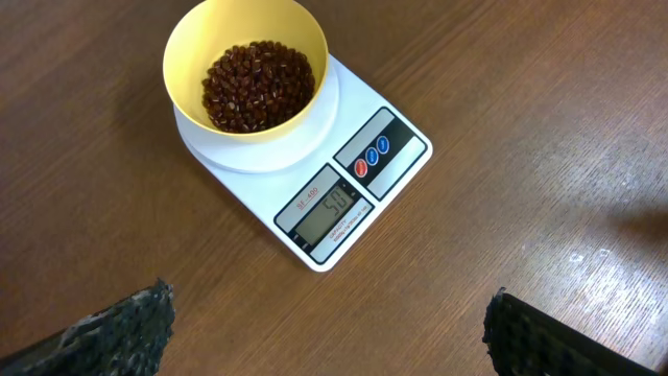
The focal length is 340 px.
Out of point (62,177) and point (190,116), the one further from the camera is point (62,177).
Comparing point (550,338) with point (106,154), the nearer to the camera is point (550,338).
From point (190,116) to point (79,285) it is 18.5 cm.
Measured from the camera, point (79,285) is 28.8 cm away.
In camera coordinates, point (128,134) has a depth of 32.1 cm.
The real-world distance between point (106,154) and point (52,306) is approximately 13.9 cm.
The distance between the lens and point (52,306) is 28.4 cm.
